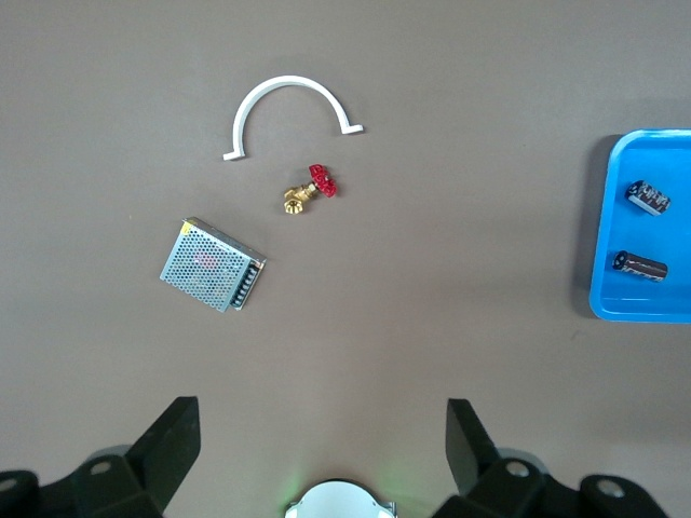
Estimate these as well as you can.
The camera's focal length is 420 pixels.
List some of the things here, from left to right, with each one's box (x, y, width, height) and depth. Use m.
metal power supply: [160, 218, 106, 94]; 0.616 m
white curved plastic handle: [223, 76, 141, 85]; 0.569 m
brass valve with red handle: [284, 164, 53, 51]; 0.587 m
blue plastic tray: [590, 130, 101, 193]; 0.569 m
black cylindrical capacitor: [612, 250, 56, 32]; 0.579 m
black cylindrical capacitor: [626, 180, 44, 36]; 0.553 m

